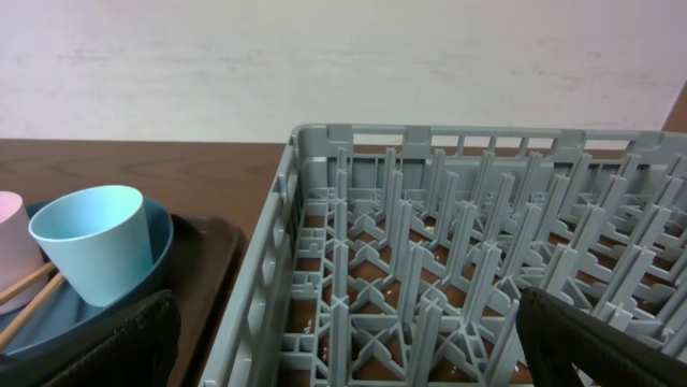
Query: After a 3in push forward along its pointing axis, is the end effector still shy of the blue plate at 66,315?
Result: yes
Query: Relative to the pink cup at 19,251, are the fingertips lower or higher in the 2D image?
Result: lower
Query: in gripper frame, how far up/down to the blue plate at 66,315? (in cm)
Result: down 14.1cm
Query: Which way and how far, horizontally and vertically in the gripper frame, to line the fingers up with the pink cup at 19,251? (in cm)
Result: left 25.6cm and down 8.6cm
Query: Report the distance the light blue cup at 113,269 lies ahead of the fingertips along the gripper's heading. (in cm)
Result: 14.9cm
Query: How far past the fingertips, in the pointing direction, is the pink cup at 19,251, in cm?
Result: 15.7cm
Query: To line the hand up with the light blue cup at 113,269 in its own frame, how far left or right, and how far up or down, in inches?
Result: left 7.1in and down 3.8in
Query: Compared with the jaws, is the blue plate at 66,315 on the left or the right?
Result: left
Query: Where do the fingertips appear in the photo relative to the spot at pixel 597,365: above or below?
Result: above
